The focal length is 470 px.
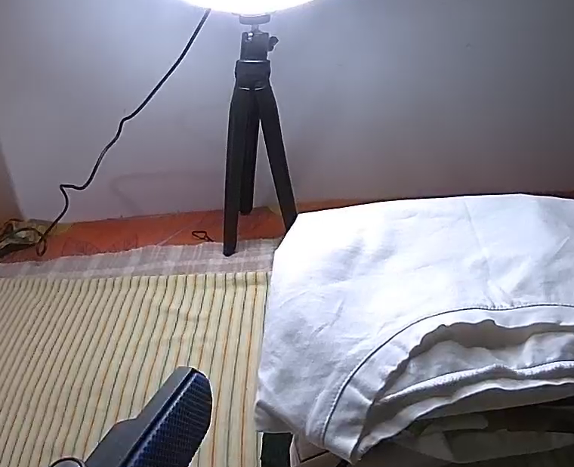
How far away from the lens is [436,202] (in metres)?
0.311

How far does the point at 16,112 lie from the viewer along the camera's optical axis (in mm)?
426

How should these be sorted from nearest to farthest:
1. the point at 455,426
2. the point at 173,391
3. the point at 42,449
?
the point at 173,391, the point at 455,426, the point at 42,449

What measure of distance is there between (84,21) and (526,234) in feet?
1.352

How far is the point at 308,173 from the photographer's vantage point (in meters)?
0.492

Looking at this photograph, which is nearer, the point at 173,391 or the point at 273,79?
the point at 173,391

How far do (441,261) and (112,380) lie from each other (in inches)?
9.60

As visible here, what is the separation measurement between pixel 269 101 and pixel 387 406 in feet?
0.823

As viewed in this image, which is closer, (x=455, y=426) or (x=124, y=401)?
(x=455, y=426)

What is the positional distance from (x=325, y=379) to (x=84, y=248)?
0.359m

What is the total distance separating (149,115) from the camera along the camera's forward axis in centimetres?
42.4

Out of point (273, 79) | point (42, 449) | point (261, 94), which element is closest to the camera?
point (42, 449)

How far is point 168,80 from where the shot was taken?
0.403 m

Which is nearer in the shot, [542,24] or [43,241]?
[542,24]

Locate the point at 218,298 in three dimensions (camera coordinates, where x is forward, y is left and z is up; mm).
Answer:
(386, 58, -53)

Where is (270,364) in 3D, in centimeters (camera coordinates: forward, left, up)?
(21.4, 1.0, -6.1)

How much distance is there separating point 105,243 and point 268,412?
336 millimetres

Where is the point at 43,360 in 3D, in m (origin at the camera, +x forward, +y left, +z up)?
(0.331, 0.204, -0.097)

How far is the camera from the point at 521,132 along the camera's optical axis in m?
0.445

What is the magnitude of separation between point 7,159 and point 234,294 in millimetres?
317

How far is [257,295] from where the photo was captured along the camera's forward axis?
0.384m

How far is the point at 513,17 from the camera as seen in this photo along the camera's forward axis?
0.379 meters

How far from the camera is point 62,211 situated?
491 millimetres
